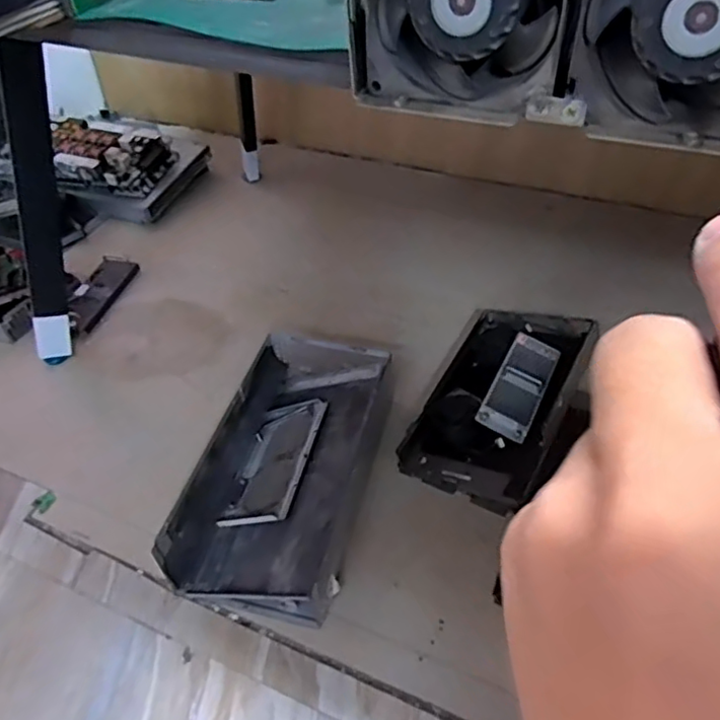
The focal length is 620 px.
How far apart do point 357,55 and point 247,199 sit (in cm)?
145.9

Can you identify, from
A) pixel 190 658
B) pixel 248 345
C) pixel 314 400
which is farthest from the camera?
pixel 248 345

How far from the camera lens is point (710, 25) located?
21.1 centimetres

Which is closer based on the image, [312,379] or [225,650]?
[225,650]

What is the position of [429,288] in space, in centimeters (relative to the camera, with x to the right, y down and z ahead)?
(14.8, -15.2, 132.1)

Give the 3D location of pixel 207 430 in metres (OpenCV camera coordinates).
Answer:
(-0.265, 0.122, 1.077)

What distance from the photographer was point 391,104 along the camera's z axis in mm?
267

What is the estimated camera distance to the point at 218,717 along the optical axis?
0.764 metres

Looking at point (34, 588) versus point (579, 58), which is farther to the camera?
point (34, 588)

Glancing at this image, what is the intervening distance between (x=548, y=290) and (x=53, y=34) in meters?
1.033

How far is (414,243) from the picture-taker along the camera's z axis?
1356mm

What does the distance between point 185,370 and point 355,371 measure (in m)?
0.350

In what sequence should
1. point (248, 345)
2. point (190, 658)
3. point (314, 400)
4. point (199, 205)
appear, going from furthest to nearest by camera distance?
1. point (199, 205)
2. point (248, 345)
3. point (314, 400)
4. point (190, 658)

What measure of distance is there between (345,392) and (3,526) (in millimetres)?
574

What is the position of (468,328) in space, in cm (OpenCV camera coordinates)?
(20.9, -6.2, 120.0)

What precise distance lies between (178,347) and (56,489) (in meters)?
0.356

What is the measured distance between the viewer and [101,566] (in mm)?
918

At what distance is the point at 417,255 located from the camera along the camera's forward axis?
4.426 ft

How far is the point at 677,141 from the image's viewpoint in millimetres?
233

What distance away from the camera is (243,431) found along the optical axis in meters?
1.006

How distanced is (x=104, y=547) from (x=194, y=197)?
1.033 metres

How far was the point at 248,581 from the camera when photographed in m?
0.834
